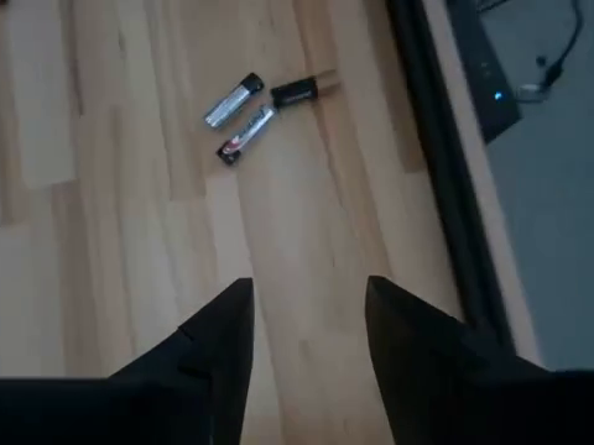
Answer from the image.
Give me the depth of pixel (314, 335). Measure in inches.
10.6 inches.
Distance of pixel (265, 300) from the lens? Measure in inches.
Maybe 10.7 inches.
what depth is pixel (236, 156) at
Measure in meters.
About 0.286 meters from the camera.
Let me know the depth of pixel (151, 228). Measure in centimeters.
I'd say 28.0 centimeters.
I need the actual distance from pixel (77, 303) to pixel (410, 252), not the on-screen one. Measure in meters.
Around 0.233 meters.
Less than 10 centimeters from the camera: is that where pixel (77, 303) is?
Nope
